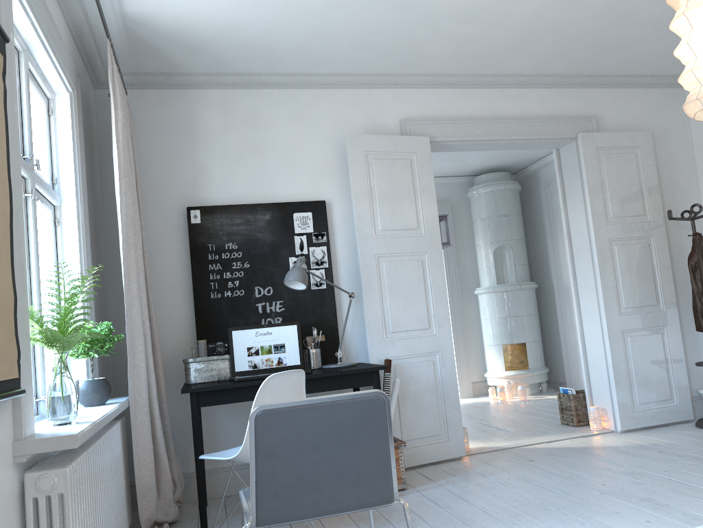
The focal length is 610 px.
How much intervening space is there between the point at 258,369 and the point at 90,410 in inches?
49.0

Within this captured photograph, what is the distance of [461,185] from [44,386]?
630 centimetres

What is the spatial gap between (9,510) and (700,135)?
5.46 m

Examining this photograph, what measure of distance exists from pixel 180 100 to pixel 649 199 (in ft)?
12.1

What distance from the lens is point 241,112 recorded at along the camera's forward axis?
14.1 feet

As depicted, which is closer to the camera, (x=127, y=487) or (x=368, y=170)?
(x=127, y=487)

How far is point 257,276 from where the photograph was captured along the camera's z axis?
13.5 feet

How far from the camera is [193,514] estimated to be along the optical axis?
11.8 feet

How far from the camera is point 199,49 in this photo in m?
3.81

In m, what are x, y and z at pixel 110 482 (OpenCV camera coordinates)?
(-1.04, 0.89, 2.61)

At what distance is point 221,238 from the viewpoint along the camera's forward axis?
4095 millimetres

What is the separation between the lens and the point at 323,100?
4.44m

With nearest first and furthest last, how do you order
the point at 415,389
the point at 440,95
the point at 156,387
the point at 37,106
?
the point at 37,106 < the point at 156,387 < the point at 415,389 < the point at 440,95

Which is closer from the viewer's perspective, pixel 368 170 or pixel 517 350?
pixel 368 170

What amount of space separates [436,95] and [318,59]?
1.02m

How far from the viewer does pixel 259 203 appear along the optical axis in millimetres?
4243

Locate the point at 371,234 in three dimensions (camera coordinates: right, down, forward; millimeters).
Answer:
(141, -281, 4238)

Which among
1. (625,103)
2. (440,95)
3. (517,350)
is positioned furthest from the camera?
(517,350)

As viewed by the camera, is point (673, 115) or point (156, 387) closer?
point (156, 387)

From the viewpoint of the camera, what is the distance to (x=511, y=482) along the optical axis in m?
3.59

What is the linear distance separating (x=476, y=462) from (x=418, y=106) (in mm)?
2615

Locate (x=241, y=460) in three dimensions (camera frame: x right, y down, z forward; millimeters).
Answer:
(-506, 853, 2810)

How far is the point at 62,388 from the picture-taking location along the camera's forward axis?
7.05 ft
